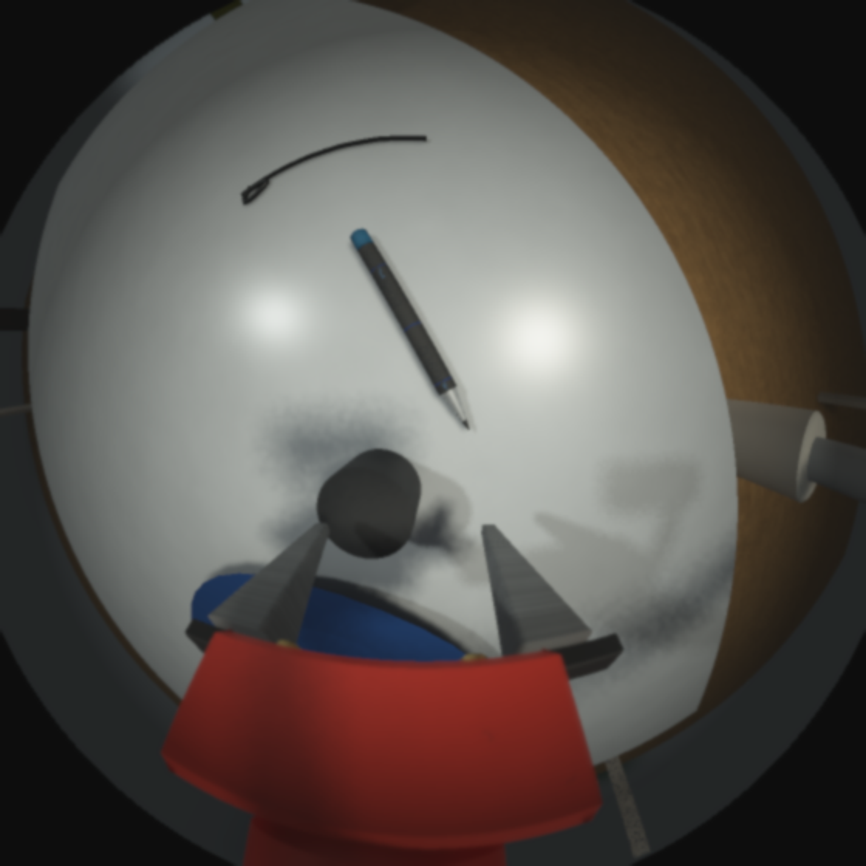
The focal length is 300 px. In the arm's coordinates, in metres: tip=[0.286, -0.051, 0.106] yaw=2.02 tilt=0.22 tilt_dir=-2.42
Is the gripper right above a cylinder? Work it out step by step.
Cylinder: pixel (371, 504)
Going straight down, the gripper lands at: (407, 517)
Offset right in the image ≈ -0.013 m
Offset up in the image ≈ 0.004 m
Image right, in the arm's axes = (cos(yaw), sin(yaw)) = (cos(2.02), sin(2.02)) = (-0.434, 0.901)
Image up, in the arm's axes = (-sin(yaw), cos(yaw)) = (-0.901, -0.434)
Move = offset right × image right + offset up × image up = -0.013 × (-0.434, 0.901) + 0.004 × (-0.901, -0.434) = (0.002, -0.013) m
Goal = tip + move = (0.286, -0.051) + (0.002, -0.013) = (0.288, -0.064) m
Length of the move = √(0.002² + (-0.013)²) = 0.013 m
Lined up (within 0.02 m)? 0.013 < 0.02, so yes
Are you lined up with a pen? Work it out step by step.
Pen: pixel (409, 322)
Going straight down, the gripper lands at: (407, 517)
Offset right in the image ≈ -0.001 m
Offset up in the image ≈ 0.077 m
Image right, in the arm's axes = (cos(yaw), sin(yaw)) = (cos(2.02), sin(2.02)) = (-0.434, 0.901)
Image up, in the arm's axes = (-sin(yaw), cos(yaw)) = (-0.901, -0.434)
Move = offset right × image right + offset up × image up = -0.001 × (-0.434, 0.901) + 0.077 × (-0.901, -0.434) = (-0.069, -0.034) m
Goal = tip + move = (0.286, -0.051) + (-0.069, -0.034) = (0.217, -0.085) m
Length of the move = √((-0.069)² + (-0.034)²) = 0.077 m
Lined up (within 0.02 m)? 0.077 ≥ 0.02, so no
